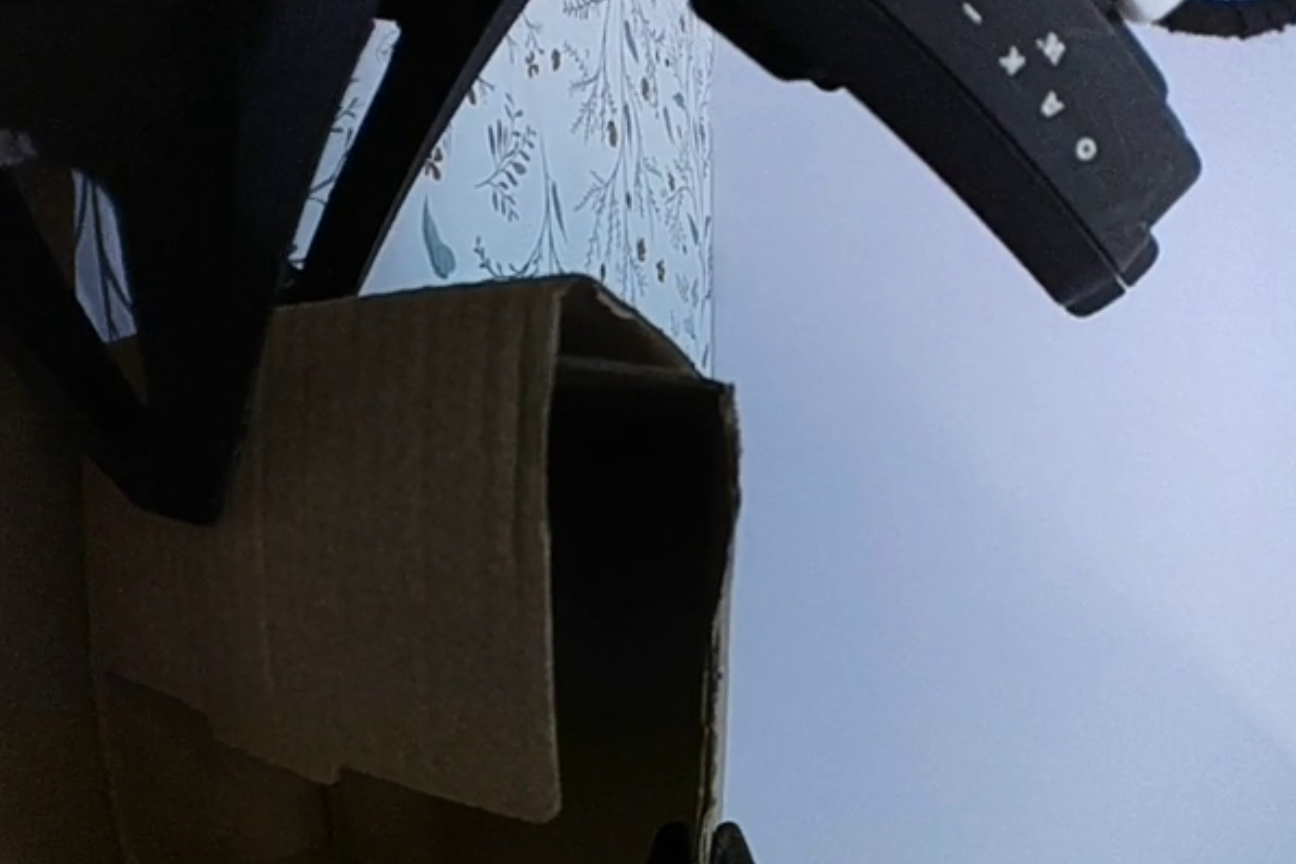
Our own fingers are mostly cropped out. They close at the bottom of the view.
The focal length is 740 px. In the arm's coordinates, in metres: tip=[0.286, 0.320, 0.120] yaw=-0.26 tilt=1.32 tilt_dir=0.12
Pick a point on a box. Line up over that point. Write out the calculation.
Box: at (378, 730)
Spot straight below the gripper: (198, 733)
Gap right in the image: about -0.027 m, after correcting for the viewing angle (in raw pixels, the point is right of the landing spot)
Gap up in the image: about 0.026 m
Image right, in the arm's axes = (cos(yaw), sin(yaw)) = (cos(-0.26), sin(-0.26)) = (0.966, -0.257)
Image up, in the arm's axes = (-sin(yaw), cos(yaw)) = (0.257, 0.966)
Move = gap right * image right + gap up * image up = -0.027 * (0.966, -0.257) + 0.026 * (0.257, 0.966) = (-0.019, 0.032) m
New position = tip + move = (0.286, 0.320) + (-0.019, 0.032) = (0.267, 0.352) m
Distance to move = sqrt((-0.019)^2 + 0.032^2) = 0.037 m
Already lined up (within 0.02 m)? 0.037 >= 0.02, so no
